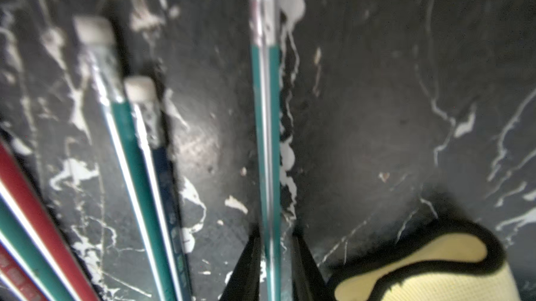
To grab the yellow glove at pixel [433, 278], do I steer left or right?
right
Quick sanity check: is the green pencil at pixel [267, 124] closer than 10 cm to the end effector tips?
yes
